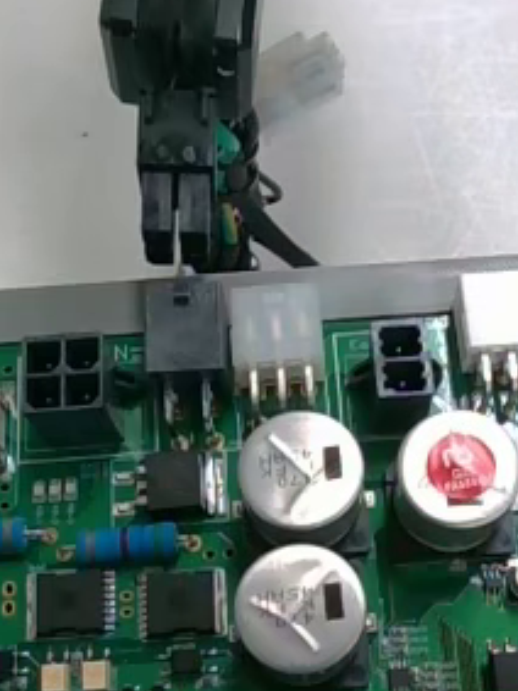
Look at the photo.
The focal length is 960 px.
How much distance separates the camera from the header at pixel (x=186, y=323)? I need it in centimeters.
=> 14.8 centimeters
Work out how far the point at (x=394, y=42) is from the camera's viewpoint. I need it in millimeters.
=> 389 millimeters
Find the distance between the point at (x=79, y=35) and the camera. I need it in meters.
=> 0.398 meters
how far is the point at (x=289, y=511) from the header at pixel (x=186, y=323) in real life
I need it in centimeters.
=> 3.5 centimeters
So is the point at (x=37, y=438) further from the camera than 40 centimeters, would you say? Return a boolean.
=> False
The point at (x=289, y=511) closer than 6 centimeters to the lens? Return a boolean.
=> False
